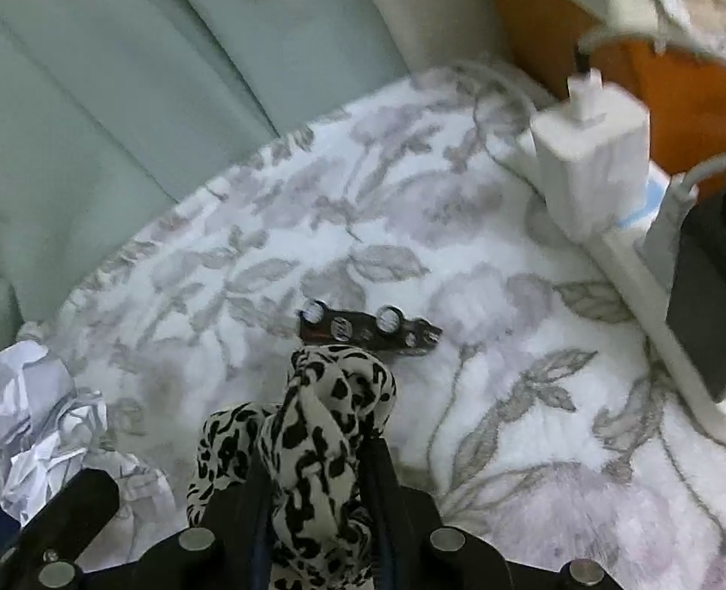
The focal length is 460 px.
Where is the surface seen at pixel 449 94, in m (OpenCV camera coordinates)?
(0.070, -0.157, 0.335)

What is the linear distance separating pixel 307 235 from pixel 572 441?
217 millimetres

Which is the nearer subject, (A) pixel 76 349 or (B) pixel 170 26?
(B) pixel 170 26

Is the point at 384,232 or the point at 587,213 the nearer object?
the point at 587,213

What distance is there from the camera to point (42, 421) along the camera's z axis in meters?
0.140

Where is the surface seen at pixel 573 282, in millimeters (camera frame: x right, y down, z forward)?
(100, -7, 205)

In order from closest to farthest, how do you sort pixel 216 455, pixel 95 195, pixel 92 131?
pixel 216 455
pixel 92 131
pixel 95 195

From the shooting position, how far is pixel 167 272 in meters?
0.386

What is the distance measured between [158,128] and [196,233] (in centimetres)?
10.3

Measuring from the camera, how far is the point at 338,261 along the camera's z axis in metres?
0.286

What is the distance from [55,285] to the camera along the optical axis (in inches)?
17.77

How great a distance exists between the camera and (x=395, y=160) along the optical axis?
0.316 meters

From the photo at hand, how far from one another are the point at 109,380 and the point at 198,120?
23.2cm

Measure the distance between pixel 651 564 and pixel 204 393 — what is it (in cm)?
26.4

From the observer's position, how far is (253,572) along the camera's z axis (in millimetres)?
69

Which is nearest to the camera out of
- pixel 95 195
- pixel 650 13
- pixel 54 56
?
pixel 650 13

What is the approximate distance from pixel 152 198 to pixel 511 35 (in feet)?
1.157

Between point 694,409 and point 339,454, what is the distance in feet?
0.478

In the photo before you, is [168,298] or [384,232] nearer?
[384,232]

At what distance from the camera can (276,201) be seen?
0.360 metres

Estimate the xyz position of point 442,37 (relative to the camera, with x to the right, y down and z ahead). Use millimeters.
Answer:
(72, -220, 348)

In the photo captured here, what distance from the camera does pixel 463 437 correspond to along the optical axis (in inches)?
7.50

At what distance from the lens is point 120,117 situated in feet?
1.050
